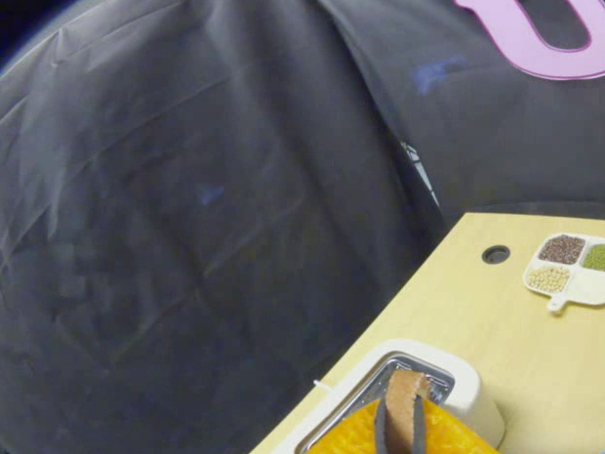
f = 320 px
### please estimate depth for the spot at pixel [361, 155]
A) 381.1 cm B) 133.9 cm C) 79.4 cm D) 225.9 cm
C

### need distance the toaster located at [468, 395] to the spot at pixel [447, 139]
A) 68.4 cm B) 37.4 cm
A

### So which is further, the toaster located at [468, 395] or the spot at pixel [332, 404]?
A) the toaster located at [468, 395] B) the spot at pixel [332, 404]
B

### How far away from the viewer does the spot at pixel [306, 156] sit?
A) 46.6 cm B) 27.5 cm C) 78.9 cm D) 16.2 cm
C

### What's the 3D distance the spot at pixel [511, 302] to the spot at pixel [361, 155]?
A) 10.4 cm B) 55.0 cm C) 31.5 cm D) 18.1 cm
B

### What distance is the spot at pixel [447, 139] from the camera at?
A) 97.3 cm B) 69.1 cm
B

